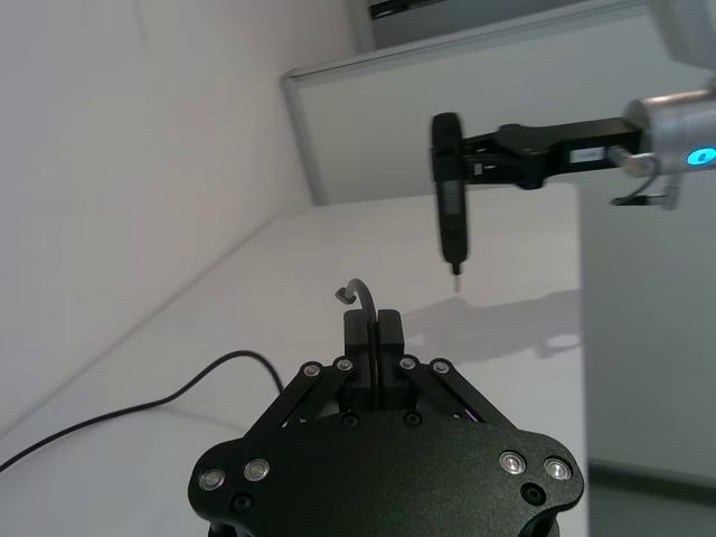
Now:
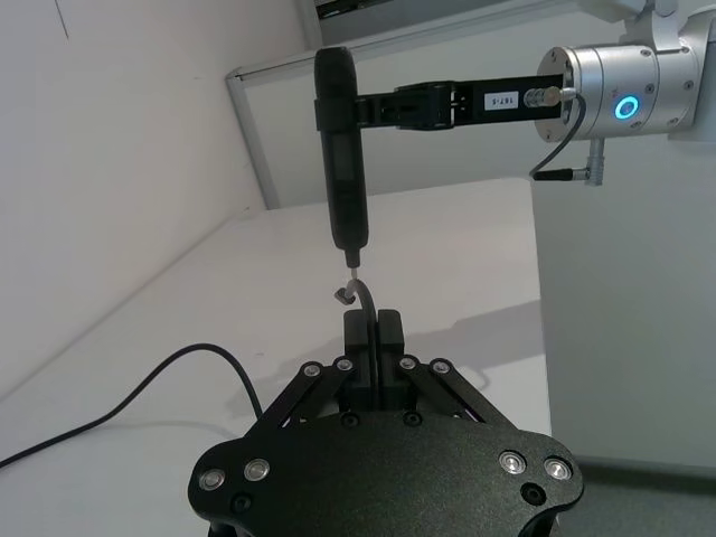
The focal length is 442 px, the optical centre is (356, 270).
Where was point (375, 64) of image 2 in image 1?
[427, 68]
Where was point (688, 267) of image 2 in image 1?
out of view
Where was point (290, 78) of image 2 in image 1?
[343, 80]
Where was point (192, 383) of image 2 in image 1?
[248, 369]
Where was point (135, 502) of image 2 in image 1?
hidden
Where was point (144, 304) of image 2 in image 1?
[202, 293]
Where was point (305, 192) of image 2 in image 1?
[353, 190]
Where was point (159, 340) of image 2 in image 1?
[217, 327]
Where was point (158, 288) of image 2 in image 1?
[214, 277]
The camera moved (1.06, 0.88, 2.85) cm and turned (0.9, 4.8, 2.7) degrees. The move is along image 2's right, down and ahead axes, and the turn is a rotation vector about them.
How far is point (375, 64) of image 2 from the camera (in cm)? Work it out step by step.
In image 1: (427, 68)
Lens distortion: small
With the camera's turn undone = (427, 68) rotated by (-0.9, -4.8, -2.7) degrees = (380, 76)
Shift in y = 76 - 64 = 12 px
Pixels from centre = 76 - 270 = -194 px
Depth = (focal length · move down - pixels from centre · move ahead) / shift = (442 · 0.88 - (-194) · 2.85) / 12 = (388.96 - (-552.9)) / 12 = 941.86 / 12 = 78.5 cm
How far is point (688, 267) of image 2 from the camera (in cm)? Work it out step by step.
In image 1: out of view, so can't triangulate
Depth by eye ≈ 78.4 cm
